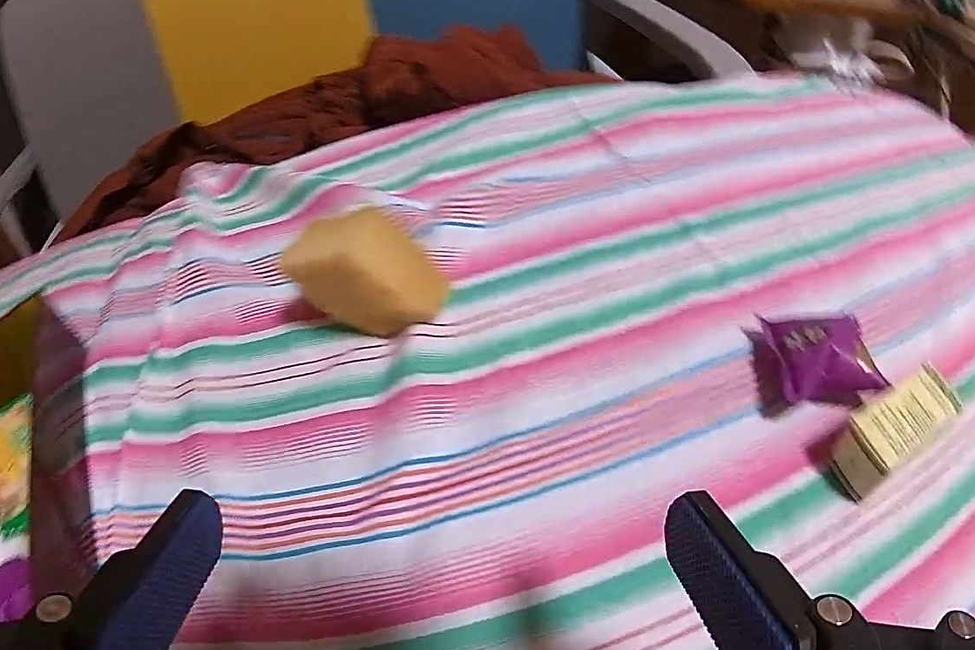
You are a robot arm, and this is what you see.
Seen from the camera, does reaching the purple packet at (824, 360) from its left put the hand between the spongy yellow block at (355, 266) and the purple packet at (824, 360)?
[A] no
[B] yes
[B] yes
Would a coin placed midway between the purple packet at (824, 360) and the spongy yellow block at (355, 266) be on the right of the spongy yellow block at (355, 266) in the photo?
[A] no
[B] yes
[B] yes
